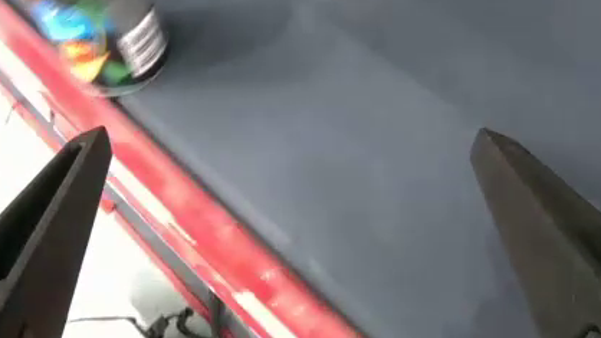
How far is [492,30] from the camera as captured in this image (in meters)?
0.318

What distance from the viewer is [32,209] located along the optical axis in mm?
88

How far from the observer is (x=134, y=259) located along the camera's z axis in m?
1.177

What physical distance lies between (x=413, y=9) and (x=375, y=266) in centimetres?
18.1

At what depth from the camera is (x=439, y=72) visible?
0.985 ft

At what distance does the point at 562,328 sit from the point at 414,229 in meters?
0.158

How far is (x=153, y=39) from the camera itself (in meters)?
0.266

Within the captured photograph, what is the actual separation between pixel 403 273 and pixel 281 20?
7.14 inches

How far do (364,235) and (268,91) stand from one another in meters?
0.105

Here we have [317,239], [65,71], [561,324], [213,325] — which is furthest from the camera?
[213,325]

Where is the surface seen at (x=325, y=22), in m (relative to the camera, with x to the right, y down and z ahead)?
(0.016, -0.098, 0.317)

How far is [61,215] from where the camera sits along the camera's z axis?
0.294 feet

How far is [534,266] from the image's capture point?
10.1 cm

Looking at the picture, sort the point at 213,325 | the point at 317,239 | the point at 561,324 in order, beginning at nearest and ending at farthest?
the point at 561,324
the point at 317,239
the point at 213,325

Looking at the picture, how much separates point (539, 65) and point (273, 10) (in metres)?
0.171

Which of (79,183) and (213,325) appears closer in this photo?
(79,183)

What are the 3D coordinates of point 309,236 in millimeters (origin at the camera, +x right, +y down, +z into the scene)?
(4, 35, 247)

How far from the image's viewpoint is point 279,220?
25.0cm

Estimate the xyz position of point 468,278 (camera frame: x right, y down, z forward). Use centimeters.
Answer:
(8.0, 5.3, 24.1)

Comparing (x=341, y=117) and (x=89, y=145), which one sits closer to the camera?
(x=89, y=145)

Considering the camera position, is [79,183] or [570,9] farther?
[570,9]

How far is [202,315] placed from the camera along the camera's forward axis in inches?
41.72

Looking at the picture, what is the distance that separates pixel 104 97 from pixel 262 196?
12.2 cm
